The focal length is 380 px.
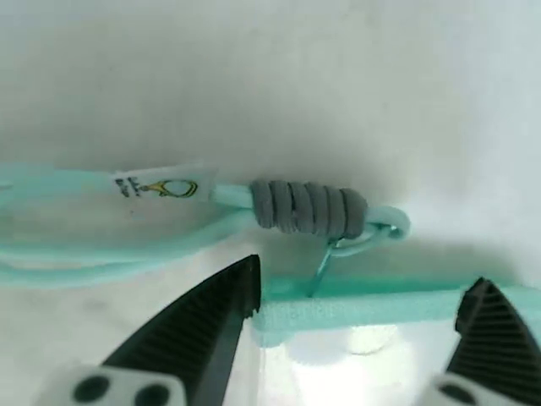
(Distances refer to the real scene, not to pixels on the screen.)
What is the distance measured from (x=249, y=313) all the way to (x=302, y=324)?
2.4 cm

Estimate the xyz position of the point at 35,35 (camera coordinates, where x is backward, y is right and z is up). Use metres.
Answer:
(-0.116, -0.074, 0.051)

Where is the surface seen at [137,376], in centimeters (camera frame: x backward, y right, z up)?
(-7.5, -2.8, -3.4)

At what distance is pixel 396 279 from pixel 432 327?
0.101 feet

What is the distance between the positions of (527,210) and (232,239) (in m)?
0.126

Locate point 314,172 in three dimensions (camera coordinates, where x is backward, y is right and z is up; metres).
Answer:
(-0.143, 0.014, 0.011)

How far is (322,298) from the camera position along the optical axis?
14.3 cm

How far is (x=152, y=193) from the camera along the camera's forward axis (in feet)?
0.437

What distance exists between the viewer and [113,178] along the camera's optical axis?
13.0cm

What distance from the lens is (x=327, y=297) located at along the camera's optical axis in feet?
0.473

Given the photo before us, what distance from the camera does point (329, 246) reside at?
0.151 metres

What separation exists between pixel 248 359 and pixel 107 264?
69 millimetres

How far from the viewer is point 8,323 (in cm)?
13.8

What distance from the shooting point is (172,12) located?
12.0 cm

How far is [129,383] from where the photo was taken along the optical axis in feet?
0.241

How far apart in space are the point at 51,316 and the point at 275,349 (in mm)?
87

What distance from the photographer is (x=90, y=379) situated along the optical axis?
0.074 metres

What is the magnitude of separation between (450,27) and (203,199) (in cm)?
10.8

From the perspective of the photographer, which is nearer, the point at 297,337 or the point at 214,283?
the point at 214,283
